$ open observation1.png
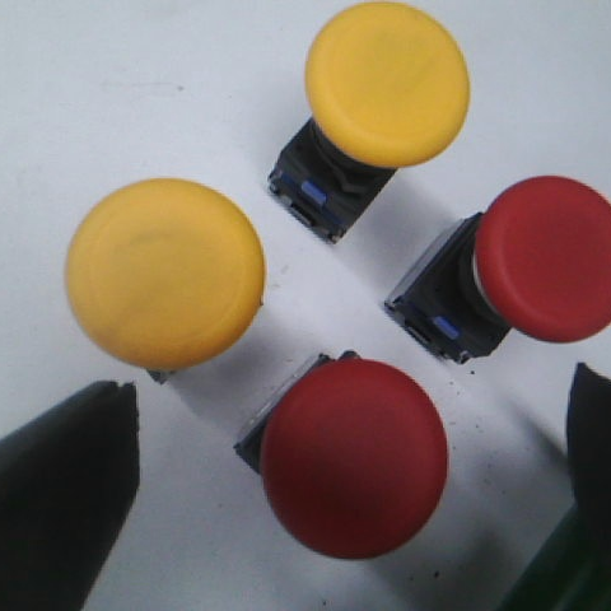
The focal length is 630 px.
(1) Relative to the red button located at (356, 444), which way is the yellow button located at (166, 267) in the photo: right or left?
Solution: Left.
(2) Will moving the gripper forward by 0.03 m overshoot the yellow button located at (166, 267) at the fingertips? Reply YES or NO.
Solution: YES.
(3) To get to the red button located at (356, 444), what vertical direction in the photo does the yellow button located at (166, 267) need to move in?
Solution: Down.
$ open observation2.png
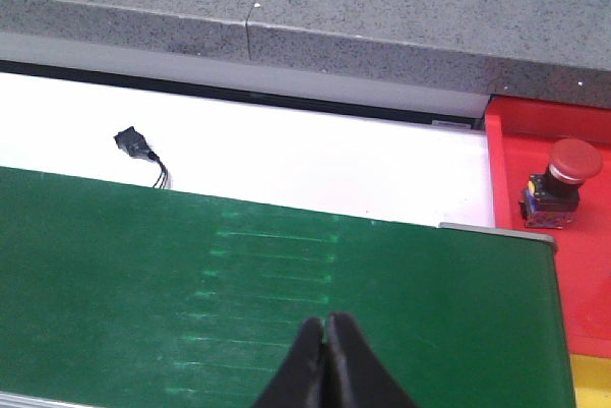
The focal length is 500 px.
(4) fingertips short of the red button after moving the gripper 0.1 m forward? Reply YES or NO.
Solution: YES.
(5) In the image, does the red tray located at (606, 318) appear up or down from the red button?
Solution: Down.
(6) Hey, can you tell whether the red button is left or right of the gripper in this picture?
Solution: Right.
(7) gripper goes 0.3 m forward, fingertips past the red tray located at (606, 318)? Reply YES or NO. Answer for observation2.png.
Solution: YES.
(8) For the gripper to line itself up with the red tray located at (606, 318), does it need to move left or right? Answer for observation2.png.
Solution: Right.
